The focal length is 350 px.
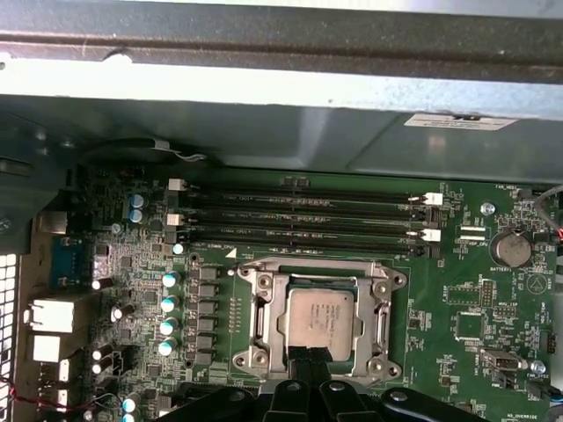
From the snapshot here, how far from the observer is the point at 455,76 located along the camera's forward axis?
0.215 feet

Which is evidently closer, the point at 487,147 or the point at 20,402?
the point at 487,147

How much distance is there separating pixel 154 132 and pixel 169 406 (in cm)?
15.1

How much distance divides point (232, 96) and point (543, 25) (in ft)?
0.193

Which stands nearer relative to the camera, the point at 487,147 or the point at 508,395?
the point at 487,147

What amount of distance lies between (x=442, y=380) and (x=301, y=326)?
94mm

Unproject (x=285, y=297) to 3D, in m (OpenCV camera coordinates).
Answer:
(0.002, 0.049, 0.207)

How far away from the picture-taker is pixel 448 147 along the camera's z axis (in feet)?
0.458

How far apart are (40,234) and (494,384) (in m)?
0.283

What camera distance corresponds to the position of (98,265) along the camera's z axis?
217 millimetres

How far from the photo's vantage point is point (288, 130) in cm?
14.0

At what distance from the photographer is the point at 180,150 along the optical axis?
7.43 inches

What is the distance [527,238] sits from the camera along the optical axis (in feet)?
0.676

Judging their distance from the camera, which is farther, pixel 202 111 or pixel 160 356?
pixel 160 356

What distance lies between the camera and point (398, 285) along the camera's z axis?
211 mm

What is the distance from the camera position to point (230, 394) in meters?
0.101

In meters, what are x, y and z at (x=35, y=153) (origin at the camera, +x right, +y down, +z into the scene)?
(-0.108, -0.027, 0.151)

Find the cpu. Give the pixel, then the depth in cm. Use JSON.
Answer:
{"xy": [320, 322], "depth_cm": 20.5}
